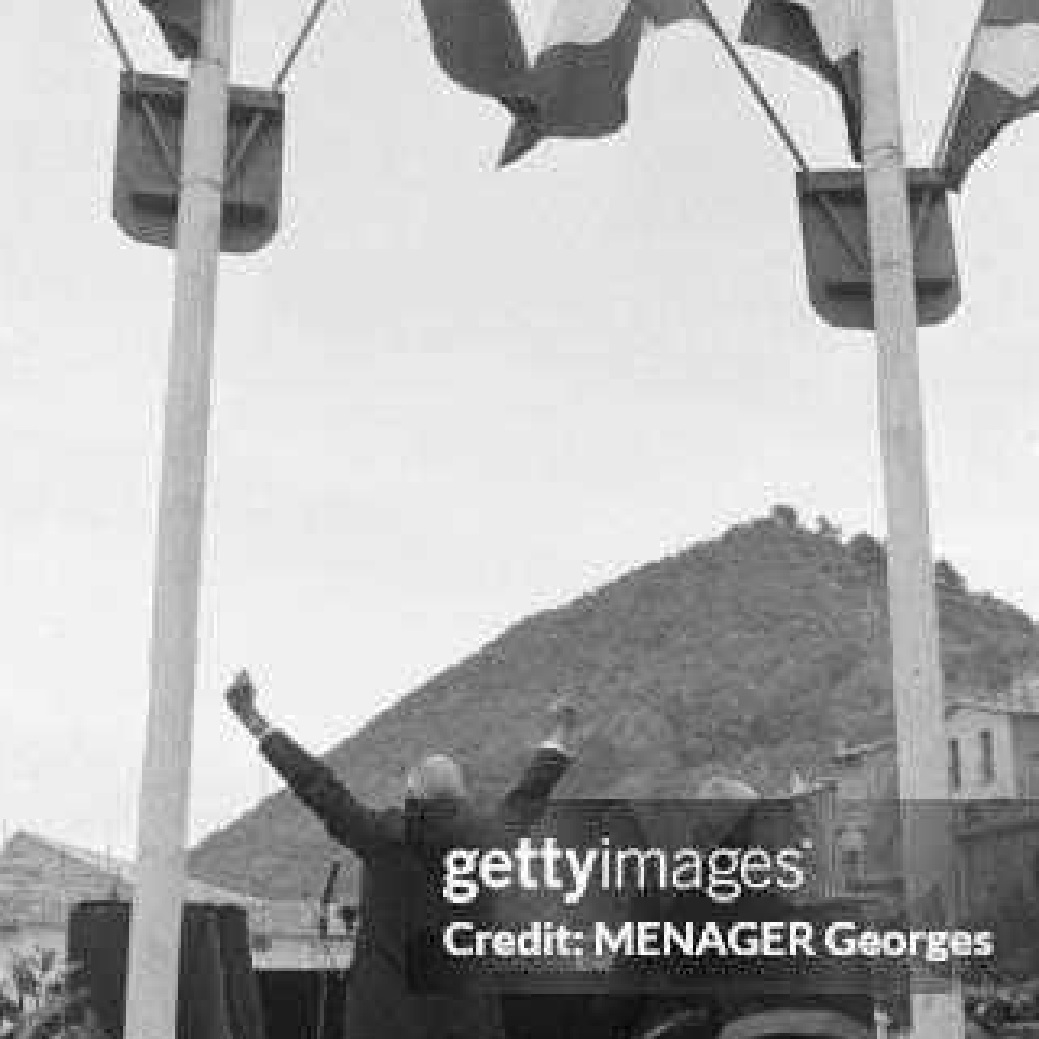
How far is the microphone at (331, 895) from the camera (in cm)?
552.3
